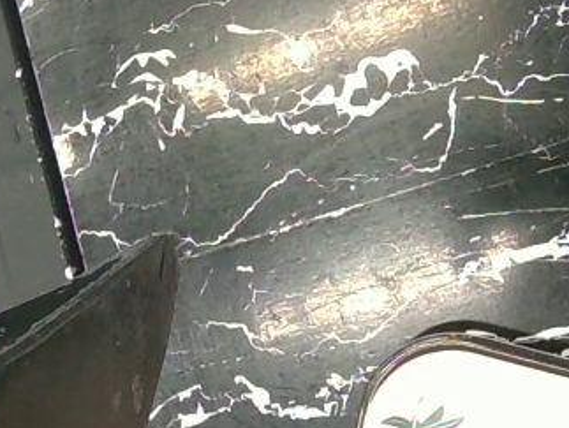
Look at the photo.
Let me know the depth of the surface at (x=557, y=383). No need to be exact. 0.28 meters
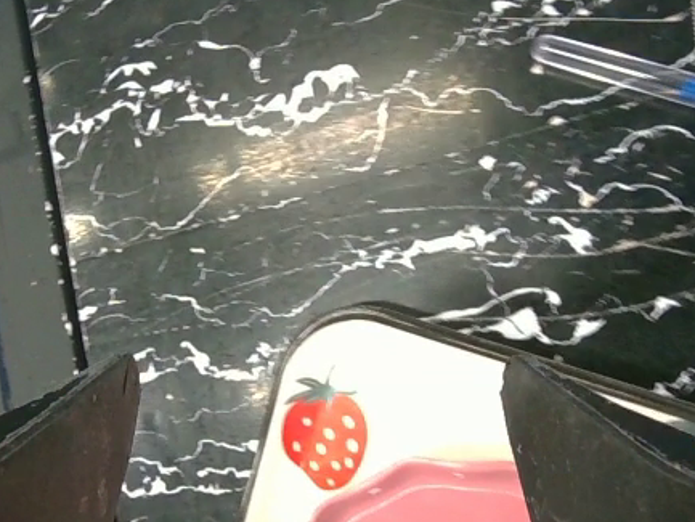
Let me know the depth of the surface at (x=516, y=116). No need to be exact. 0.31 meters
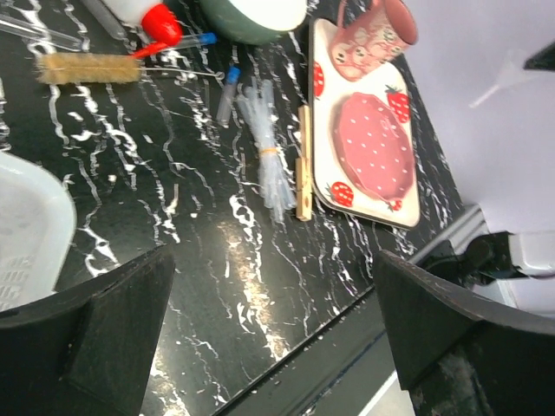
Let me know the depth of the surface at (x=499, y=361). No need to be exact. 0.07 meters
